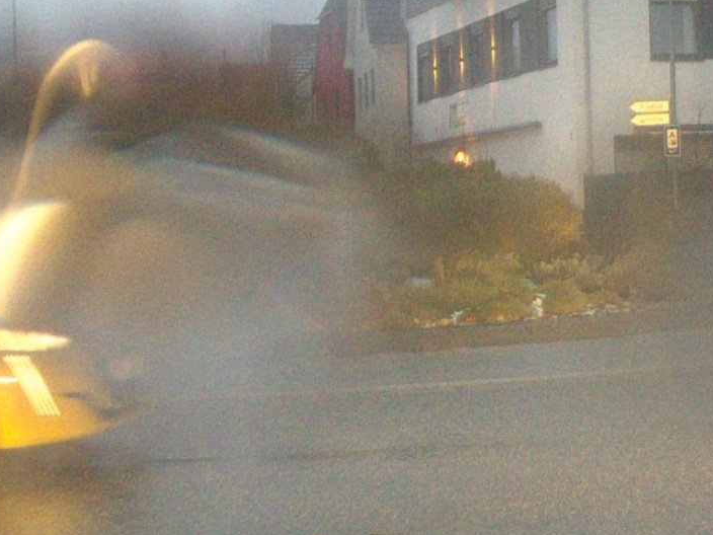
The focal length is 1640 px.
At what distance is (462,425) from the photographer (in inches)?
394

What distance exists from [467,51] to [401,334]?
3319 cm

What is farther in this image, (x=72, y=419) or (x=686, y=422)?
(x=686, y=422)

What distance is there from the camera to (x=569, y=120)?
126ft

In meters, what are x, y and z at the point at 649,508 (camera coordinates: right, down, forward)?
(1.34, 1.05, 7.43)

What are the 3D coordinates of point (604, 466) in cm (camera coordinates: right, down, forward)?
(127, 98, 841)

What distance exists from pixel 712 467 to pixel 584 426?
1538 mm

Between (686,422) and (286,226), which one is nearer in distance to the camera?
(686,422)

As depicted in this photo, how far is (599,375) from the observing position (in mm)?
11733

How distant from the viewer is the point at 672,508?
742cm

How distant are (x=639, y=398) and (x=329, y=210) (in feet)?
31.0

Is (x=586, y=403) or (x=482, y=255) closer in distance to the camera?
(x=586, y=403)

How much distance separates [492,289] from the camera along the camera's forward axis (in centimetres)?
1526

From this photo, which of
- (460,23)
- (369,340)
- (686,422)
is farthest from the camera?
(460,23)

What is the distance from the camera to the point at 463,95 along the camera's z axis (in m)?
46.7

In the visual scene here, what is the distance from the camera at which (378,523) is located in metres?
7.49

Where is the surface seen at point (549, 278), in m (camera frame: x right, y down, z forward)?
(2.02, 0.11, 17.06)

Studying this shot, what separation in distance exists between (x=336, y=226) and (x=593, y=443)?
8499mm

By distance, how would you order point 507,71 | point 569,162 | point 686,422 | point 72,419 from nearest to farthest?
point 72,419 → point 686,422 → point 569,162 → point 507,71

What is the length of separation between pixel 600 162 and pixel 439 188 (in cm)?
2329

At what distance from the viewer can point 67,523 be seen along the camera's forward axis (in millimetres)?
7425

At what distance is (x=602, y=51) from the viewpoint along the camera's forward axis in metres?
37.9

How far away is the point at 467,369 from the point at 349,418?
7.47ft
